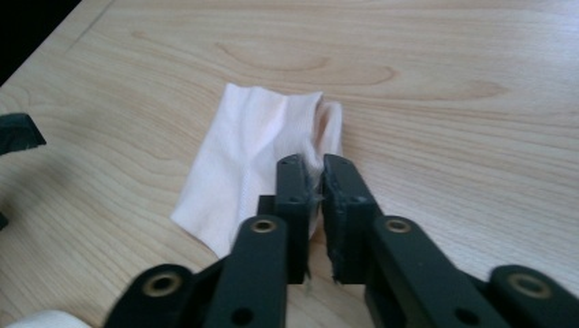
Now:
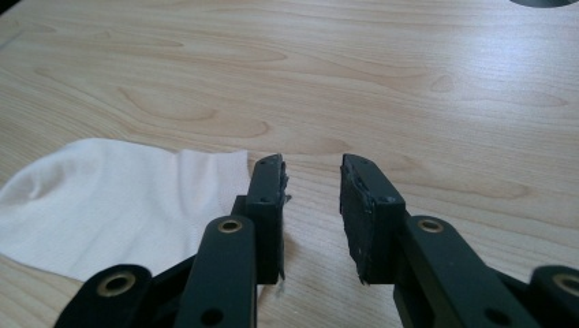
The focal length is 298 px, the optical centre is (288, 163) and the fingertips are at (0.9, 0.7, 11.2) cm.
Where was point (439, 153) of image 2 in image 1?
out of view
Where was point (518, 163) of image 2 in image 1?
out of view
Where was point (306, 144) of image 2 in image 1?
[444, 88]
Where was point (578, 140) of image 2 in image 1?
out of view
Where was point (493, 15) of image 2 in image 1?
out of view
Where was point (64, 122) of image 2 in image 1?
[167, 80]
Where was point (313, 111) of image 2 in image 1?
[448, 51]
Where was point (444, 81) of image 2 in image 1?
out of view
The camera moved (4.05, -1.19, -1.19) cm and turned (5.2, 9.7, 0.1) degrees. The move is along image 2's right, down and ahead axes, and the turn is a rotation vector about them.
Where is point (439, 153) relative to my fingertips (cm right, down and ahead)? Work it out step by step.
Same point in image 1: out of view, so can't triangulate
Depth by eye ≈ 14.9 cm
Right of the camera = (x − centre x) × depth / focal length = (439 − 288) × 14.9 / 298 = 7.6 cm
Down from the camera = (y − centre y) × depth / focal length = (153 − 163) × 14.9 / 298 = -0.5 cm
Offset = (right, down, depth) − fingertips = (7.6, -0.5, 14.9) − (0.9, 0.7, 11.2) = (6.7, -1.2, 3.7) cm
If I closed now, would that point be between the fingertips? no
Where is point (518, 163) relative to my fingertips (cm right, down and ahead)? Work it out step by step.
Same point in image 1: out of view, so can't triangulate
Depth by eye ≈ 13.9 cm
Right of the camera = (x − centre x) × depth / focal length = (518 − 288) × 13.9 / 298 = 10.7 cm
Down from the camera = (y − centre y) × depth / focal length = (163 − 163) × 13.9 / 298 = 0.0 cm
Offset = (right, down, depth) − fingertips = (10.7, 0.0, 13.9) − (0.9, 0.7, 11.2) = (9.8, -0.7, 2.7) cm
If I closed now, would that point be between the fingertips? no
